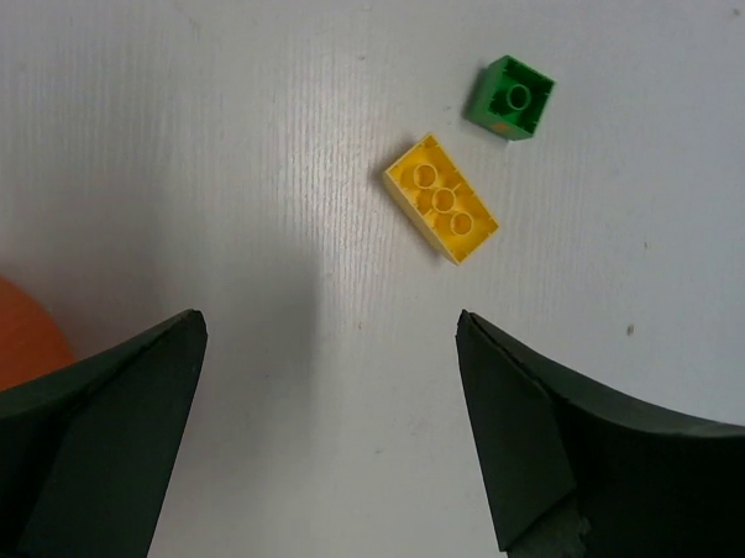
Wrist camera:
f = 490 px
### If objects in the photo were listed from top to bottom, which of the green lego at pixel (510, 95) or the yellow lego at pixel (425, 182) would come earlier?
the green lego

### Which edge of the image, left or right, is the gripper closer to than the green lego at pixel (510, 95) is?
left

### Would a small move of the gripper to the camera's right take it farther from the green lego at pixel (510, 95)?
no

